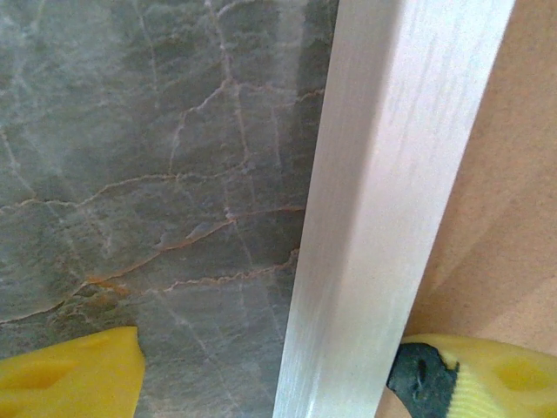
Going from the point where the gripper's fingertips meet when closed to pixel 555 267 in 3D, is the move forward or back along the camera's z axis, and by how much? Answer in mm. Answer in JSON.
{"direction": "forward", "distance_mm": 19}

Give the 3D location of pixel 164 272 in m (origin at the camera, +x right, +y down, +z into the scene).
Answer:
(-0.027, 0.016, 0.085)

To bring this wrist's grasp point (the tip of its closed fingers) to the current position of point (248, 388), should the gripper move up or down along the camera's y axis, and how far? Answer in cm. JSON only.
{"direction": "down", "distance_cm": 2.2}

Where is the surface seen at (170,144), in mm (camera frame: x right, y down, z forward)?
(-22, -14, 72)

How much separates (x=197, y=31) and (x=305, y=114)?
0.027 metres

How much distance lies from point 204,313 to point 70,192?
4.5cm

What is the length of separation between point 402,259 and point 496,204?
5.4 cm

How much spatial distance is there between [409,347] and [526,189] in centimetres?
5.6

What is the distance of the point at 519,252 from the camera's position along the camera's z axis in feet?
0.349

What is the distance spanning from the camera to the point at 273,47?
0.223 ft

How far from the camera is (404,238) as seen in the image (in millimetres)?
60

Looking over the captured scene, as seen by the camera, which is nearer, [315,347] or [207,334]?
[315,347]

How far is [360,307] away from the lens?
66 millimetres

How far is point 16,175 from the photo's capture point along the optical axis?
0.227 feet

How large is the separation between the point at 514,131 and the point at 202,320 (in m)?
0.096

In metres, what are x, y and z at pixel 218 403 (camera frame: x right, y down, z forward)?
(-0.018, 0.062, 0.109)

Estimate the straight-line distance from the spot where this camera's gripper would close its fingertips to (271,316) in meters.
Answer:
0.006

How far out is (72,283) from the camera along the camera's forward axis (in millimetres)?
82

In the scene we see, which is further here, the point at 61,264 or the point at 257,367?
the point at 257,367

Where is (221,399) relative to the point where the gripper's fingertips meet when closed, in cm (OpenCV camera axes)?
(-1.8, 2.6, 1.5)

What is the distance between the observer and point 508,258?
10.7cm

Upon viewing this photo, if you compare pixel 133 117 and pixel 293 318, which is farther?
pixel 293 318

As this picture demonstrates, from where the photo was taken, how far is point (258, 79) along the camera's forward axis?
70 mm

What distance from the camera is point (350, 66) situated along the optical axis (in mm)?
61
